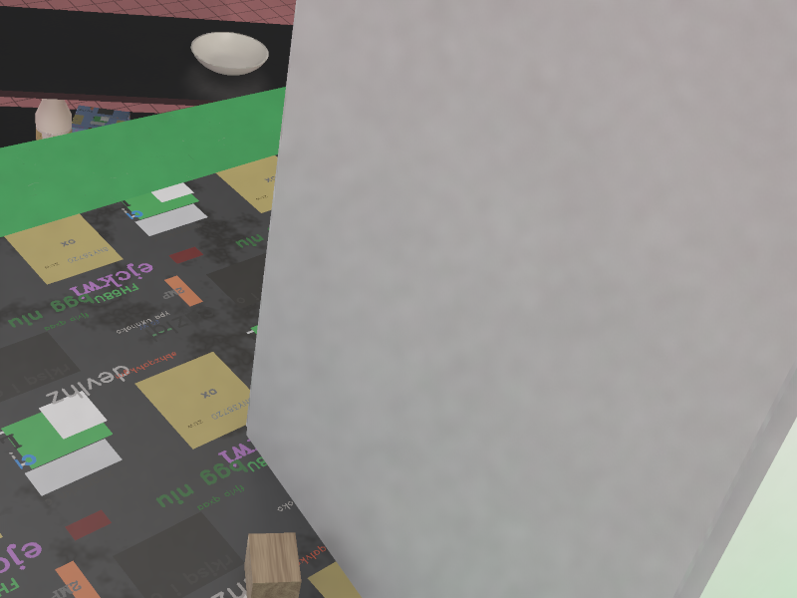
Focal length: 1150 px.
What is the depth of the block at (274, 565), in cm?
59.6
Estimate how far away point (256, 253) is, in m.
0.83
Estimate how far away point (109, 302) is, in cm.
76.4
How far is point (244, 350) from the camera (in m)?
0.75
